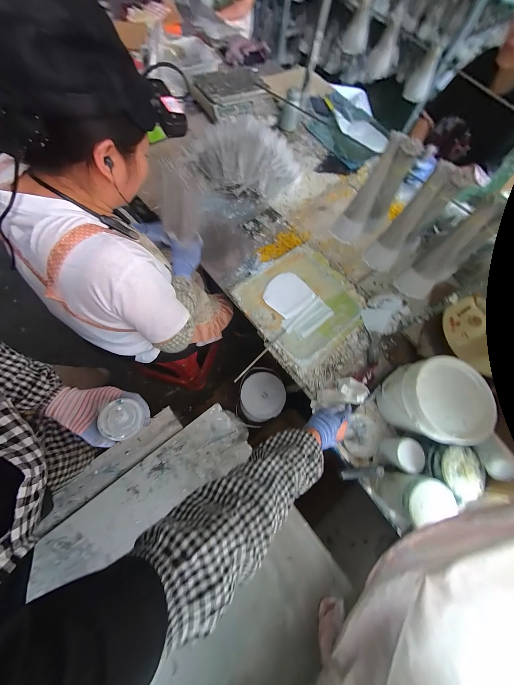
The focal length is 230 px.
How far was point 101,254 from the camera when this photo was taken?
388 millimetres

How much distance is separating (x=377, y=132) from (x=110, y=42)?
1215mm

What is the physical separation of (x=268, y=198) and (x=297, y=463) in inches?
37.55

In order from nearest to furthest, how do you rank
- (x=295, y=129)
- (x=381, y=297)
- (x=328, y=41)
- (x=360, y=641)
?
1. (x=360, y=641)
2. (x=381, y=297)
3. (x=295, y=129)
4. (x=328, y=41)

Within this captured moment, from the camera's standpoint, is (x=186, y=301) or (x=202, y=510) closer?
(x=202, y=510)

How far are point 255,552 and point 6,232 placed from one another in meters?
0.651

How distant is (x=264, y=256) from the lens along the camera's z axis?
842 millimetres

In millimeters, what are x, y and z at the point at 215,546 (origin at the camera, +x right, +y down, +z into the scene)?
(-45, 223, 247)

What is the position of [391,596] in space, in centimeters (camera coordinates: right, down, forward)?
(25.6, 48.2, 43.0)

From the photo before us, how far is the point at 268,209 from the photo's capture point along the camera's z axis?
916 mm

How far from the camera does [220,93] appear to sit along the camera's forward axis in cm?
92.6

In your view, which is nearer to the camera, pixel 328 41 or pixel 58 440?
pixel 58 440

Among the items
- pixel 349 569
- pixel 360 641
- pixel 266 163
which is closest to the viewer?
pixel 360 641

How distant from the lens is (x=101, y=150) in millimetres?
343

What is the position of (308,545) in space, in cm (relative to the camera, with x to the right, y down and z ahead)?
(12.4, 48.3, 54.0)

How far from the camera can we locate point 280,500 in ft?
1.114

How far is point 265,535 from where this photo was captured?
30.1cm

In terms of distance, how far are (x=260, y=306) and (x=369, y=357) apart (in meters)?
0.391

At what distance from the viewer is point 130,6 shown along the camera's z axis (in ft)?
3.514

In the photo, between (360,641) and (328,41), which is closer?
(360,641)

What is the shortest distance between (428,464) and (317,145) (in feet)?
4.277

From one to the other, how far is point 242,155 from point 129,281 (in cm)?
77.5

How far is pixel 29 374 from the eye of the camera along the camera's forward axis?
0.358 meters
